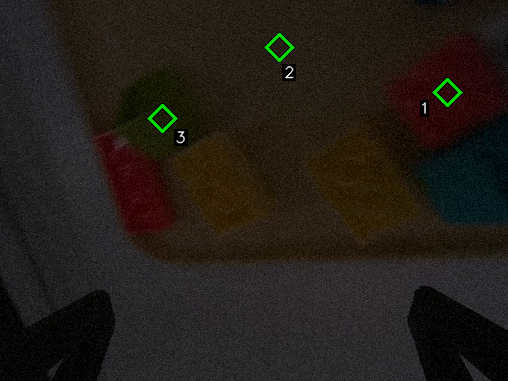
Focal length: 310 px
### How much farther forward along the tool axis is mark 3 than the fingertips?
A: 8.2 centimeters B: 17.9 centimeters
A

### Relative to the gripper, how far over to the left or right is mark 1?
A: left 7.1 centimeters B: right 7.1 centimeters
B

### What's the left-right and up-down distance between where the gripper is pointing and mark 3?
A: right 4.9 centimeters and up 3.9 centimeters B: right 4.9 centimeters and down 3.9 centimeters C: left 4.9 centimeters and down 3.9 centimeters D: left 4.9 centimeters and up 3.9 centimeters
D

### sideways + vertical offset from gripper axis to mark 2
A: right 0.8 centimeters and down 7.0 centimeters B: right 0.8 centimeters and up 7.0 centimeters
B

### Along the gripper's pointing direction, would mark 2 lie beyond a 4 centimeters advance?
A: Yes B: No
A

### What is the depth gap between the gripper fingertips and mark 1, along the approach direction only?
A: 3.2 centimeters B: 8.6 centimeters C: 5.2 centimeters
C

